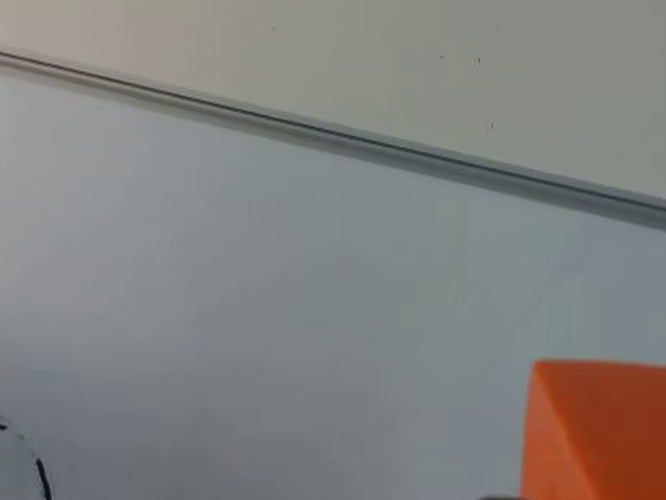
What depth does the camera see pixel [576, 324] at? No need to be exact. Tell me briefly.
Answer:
Roughly 474 mm.
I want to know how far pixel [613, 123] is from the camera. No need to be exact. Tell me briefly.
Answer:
About 525 mm.
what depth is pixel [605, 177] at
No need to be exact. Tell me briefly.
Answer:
Looks like 512 mm.
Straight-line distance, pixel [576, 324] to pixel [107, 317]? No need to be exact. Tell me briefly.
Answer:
The distance is about 224 mm.
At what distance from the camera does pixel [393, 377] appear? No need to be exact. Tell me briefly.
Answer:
Its depth is about 460 mm.
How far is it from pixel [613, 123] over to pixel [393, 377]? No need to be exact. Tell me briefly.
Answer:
Looks like 187 mm.
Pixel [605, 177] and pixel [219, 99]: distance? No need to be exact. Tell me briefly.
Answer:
Somewhere around 204 mm.
